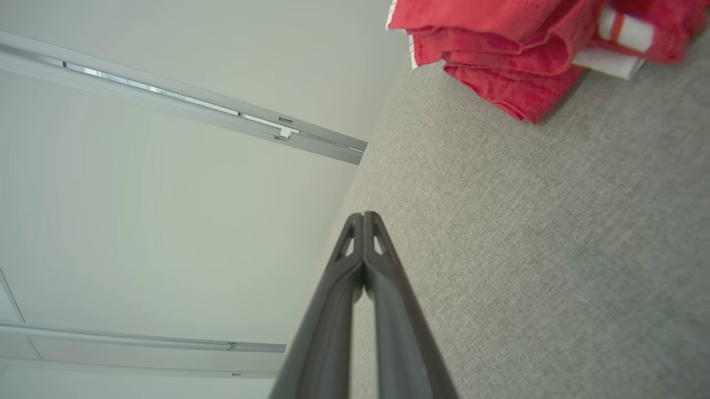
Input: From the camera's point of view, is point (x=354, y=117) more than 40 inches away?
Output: No
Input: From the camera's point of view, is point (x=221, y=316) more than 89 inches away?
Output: No
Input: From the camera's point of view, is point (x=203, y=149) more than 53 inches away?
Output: No
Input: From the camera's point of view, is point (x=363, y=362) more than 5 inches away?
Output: Yes
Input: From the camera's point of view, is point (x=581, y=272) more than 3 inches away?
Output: Yes
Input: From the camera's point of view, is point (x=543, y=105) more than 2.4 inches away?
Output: Yes
